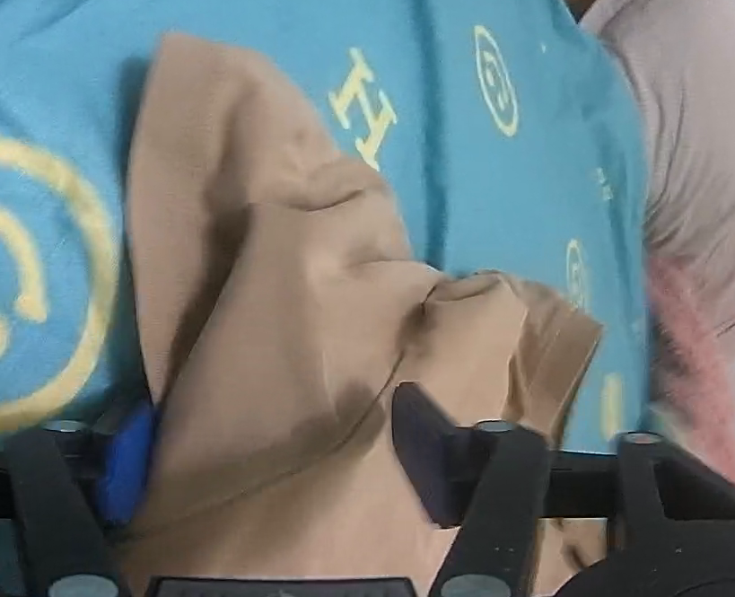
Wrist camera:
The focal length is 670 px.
The surface at x=506, y=79 — depth? No need to be exact.

449mm

Does the surface at x=476, y=248 lie beyond 200mm of the camera? True or false?

true

Depth reading at the surface at x=283, y=146? No need to be exact.

170mm

Is it the case that the surface at x=261, y=317 is closer to the camera than the surface at x=179, y=492? True or false?

false

